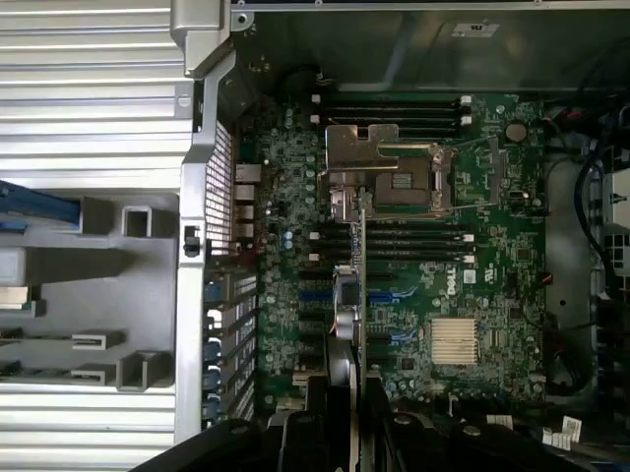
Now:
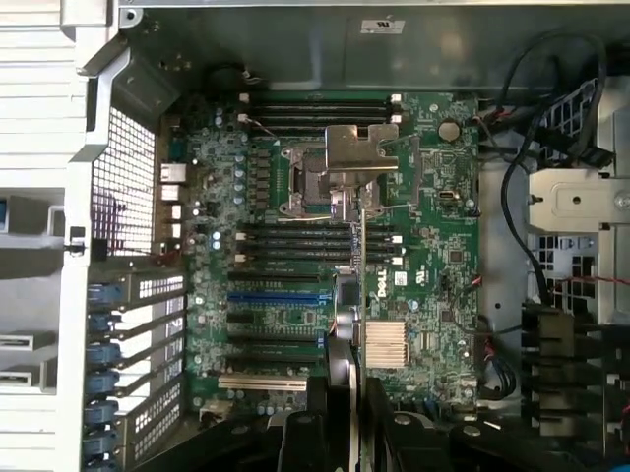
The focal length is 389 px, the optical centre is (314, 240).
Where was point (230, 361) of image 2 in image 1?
[304, 359]
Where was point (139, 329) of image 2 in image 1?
[233, 328]
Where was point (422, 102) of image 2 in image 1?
[489, 104]
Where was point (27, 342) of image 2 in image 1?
[99, 341]
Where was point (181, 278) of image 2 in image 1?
[255, 278]
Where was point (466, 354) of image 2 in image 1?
[536, 350]
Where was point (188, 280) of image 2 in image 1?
[259, 280]
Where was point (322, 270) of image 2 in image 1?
[392, 269]
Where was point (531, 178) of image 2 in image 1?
[613, 177]
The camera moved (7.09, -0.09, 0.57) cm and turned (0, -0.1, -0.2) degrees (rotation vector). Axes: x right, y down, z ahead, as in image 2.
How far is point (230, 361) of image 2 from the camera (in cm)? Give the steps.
Same point in image 1: (304, 359)
Lens distortion: small
Without the rotation = (304, 359) rotated by (0, 0.1, 0.2) degrees = (304, 359)
Disparity in x = 304 - 230 = 74 px
Pixels from centre = 304 - 314 = -10 px
Depth = (focal length * move right - pixels from centre * move ahead) / disparity = (389 * 7.09 - (-10) * 0.57) / 74 = (2758.01 - (-5.7)) / 74 = 2763.71 / 74 = 37.3 cm
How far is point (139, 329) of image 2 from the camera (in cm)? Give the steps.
Same point in image 1: (233, 328)
Lens distortion: small
Without the rotation = (233, 328) rotated by (0, 0.1, 0.2) degrees = (233, 328)
Disparity in x = 233 - 139 = 94 px
Pixels from centre = 233 - 314 = -81 px
Depth = (focal length * move right - pixels from centre * move ahead) / disparity = (389 * 7.09 - (-81) * 0.57) / 94 = (2758.01 - (-46.17)) / 94 = 2804.18 / 94 = 29.8 cm
